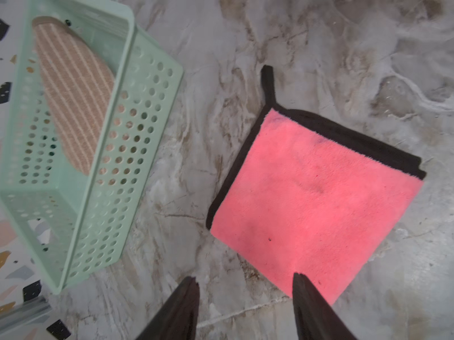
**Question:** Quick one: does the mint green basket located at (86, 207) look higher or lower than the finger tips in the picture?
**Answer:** higher

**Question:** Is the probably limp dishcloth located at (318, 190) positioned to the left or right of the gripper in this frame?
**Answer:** right

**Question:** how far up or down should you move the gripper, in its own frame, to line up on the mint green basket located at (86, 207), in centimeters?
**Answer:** 4.4 down

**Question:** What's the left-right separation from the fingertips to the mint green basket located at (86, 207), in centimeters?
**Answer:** 18.7 left

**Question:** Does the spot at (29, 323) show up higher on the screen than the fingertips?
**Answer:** no

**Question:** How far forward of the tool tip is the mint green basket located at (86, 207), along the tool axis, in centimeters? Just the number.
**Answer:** 11.8

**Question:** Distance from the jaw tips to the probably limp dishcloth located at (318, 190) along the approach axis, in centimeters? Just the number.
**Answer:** 9.0

